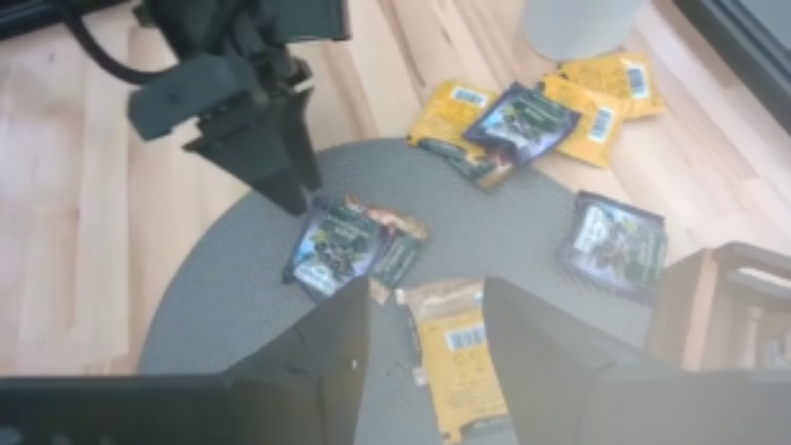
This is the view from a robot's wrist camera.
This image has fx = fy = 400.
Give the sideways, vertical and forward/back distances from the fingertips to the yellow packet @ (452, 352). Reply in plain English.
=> The hand-frame displacement from the fingertips to the yellow packet @ (452, 352) is 0.028 m to the right, 0.112 m down and 0.117 m forward.
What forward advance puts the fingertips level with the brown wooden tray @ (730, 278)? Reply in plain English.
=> Only counting the approach direction, the brown wooden tray @ (730, 278) is forward of the fingertip plane by 0.110 m.
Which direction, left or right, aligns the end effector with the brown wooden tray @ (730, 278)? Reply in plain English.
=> The brown wooden tray @ (730, 278) lies to the gripper's right.
